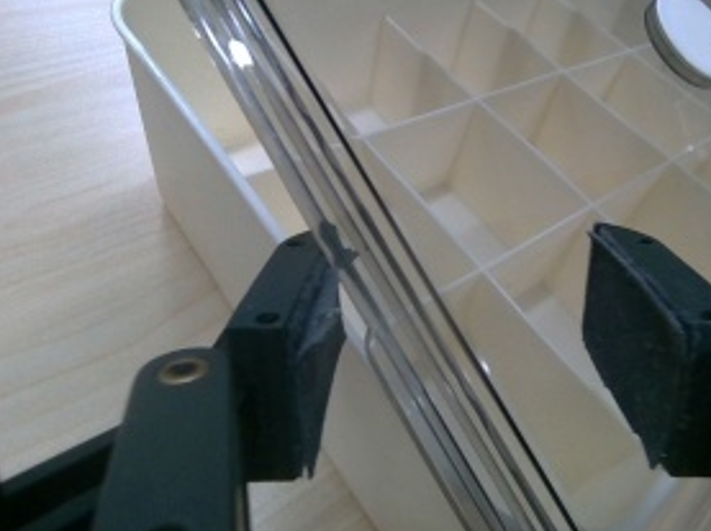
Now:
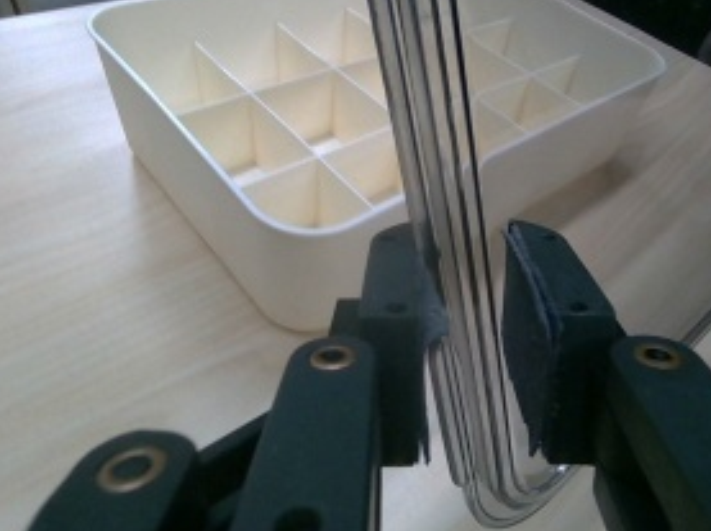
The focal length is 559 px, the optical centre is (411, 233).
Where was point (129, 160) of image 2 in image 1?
[162, 211]
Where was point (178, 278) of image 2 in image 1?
hidden
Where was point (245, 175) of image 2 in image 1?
hidden
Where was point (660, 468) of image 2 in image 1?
on the gripper
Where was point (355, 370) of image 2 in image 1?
on the gripper
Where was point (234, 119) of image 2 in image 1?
hidden
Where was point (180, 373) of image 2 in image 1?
out of view
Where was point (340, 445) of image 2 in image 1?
on the gripper
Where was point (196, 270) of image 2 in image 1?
hidden
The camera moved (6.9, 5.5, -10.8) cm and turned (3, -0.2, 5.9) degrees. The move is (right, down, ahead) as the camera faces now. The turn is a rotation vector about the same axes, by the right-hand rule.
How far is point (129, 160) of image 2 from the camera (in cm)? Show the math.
In image 1: (162, 211)
Lens distortion: small
Without the rotation = (162, 211) rotated by (-3, 0.2, -5.9) degrees = (165, 266)
Disparity in y = 266 − 160 = 106 px
Pixels from centre = 266 − 233 = 33 px
Depth = (focal length × move down − pixels from centre × move ahead) ÷ disparity = (559 × 5.5 − 33 × (-10.8)) ÷ 106 = (3074.5 − (-356.4)) ÷ 106 = 3430.9 ÷ 106 = 32.4 cm
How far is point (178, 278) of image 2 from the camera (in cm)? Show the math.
In image 1: hidden, so can't triangulate
Depth ≈ 27.2 cm
